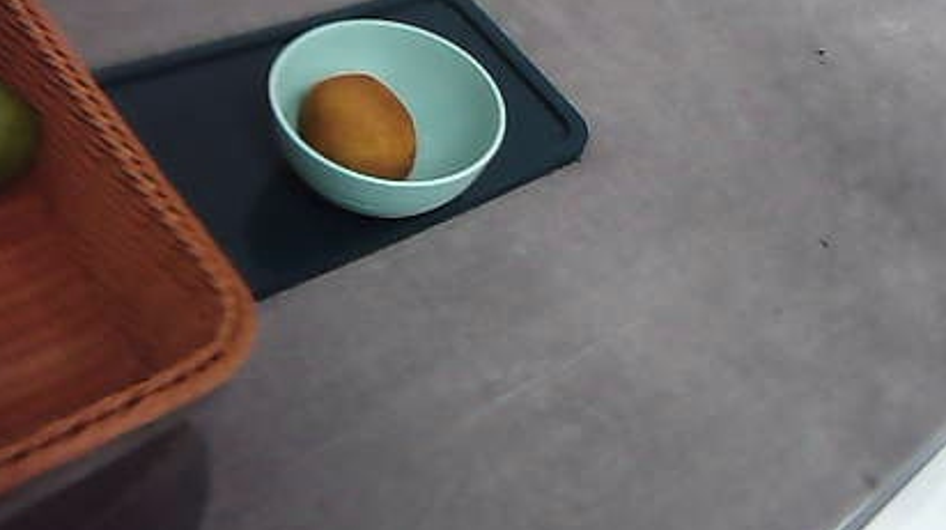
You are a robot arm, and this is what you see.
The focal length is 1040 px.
[INFO] the basket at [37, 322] left/right of gripper: left
[INFO] fingertips to the dark tray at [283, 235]: 17.2 inches
